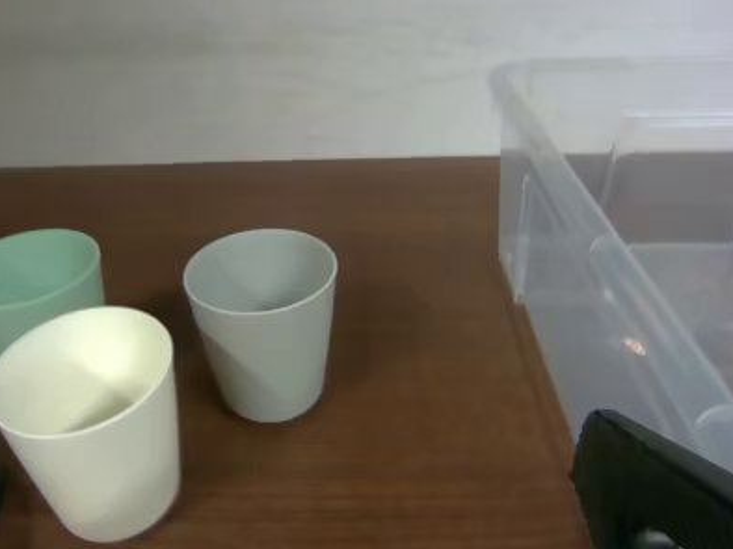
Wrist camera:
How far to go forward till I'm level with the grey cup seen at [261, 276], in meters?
The grey cup seen at [261, 276] is 0.228 m ahead.
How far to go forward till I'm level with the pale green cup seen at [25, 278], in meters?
The pale green cup seen at [25, 278] is 0.237 m ahead.
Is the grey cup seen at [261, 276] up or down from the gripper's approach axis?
In the gripper's own frame, the vertical direction toward the grey cup seen at [261, 276] is down.
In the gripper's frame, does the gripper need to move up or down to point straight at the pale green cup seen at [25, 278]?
In the tool frame, the vertical direction toward the pale green cup seen at [25, 278] is down.
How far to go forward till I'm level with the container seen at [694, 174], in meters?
The container seen at [694, 174] is 0.321 m ahead.
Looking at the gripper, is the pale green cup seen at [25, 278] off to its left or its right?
left
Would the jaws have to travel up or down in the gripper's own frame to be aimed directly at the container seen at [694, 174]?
In the end effector's frame, the vertical direction toward the container seen at [694, 174] is down.
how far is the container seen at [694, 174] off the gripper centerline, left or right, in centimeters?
That's 27.9 cm to the right.
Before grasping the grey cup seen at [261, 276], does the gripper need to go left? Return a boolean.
true
